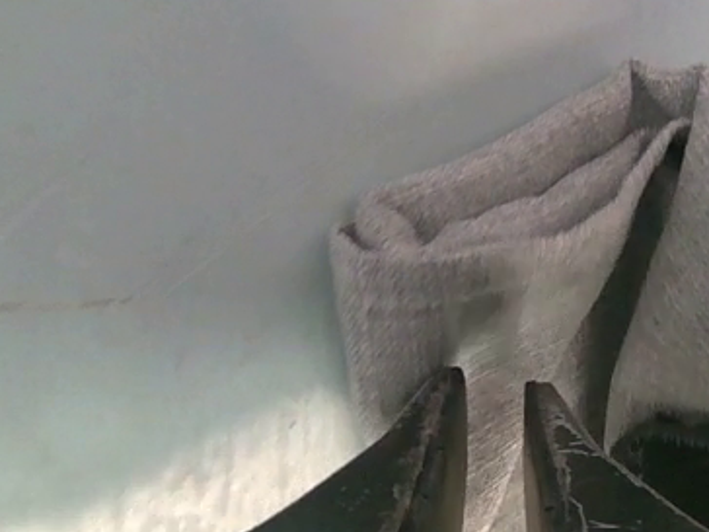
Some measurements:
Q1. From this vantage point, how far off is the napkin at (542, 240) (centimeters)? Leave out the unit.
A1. 14.0

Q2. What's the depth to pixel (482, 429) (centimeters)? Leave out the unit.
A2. 15.5

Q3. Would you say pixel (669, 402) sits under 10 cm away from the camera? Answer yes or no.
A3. No.

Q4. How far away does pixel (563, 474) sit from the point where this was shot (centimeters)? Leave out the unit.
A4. 9.4

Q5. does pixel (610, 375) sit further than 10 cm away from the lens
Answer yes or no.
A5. Yes.

